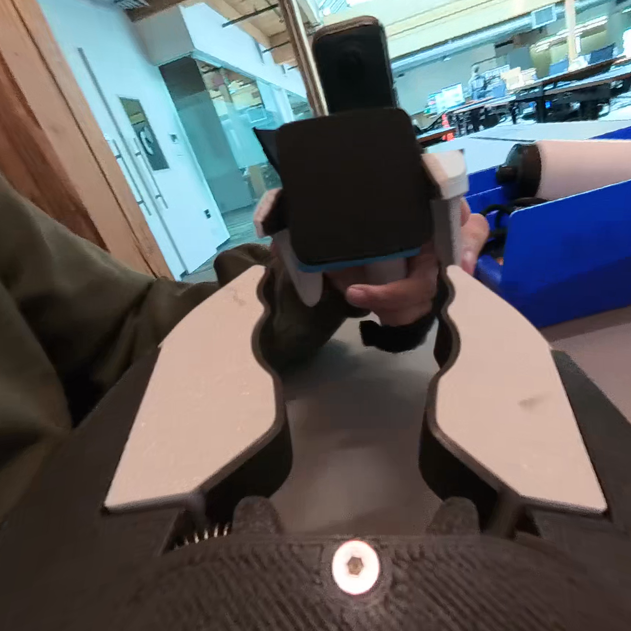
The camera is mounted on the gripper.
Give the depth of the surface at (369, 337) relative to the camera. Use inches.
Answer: 10.5 inches.
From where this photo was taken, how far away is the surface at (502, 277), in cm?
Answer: 27.5 centimetres.
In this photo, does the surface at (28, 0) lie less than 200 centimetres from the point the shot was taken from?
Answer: Yep.
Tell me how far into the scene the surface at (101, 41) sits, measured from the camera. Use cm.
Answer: 413.6 centimetres.
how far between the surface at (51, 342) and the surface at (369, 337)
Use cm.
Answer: 28.0 centimetres.
